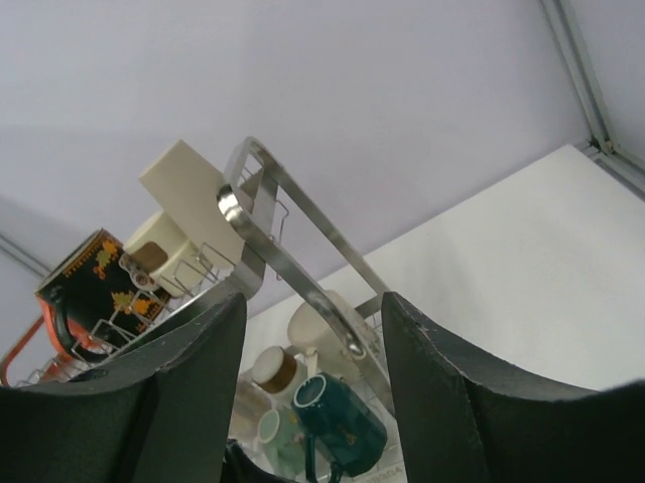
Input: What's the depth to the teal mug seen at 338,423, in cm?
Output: Approximately 45.4 centimetres
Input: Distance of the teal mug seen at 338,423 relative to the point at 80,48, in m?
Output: Approximately 0.752 metres
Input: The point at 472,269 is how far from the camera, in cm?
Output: Approximately 67.7 centimetres
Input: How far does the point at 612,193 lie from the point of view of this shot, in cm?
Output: Approximately 60.4 centimetres
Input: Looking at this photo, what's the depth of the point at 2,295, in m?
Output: Approximately 0.888 metres
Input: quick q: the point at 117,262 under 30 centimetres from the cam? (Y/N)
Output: N
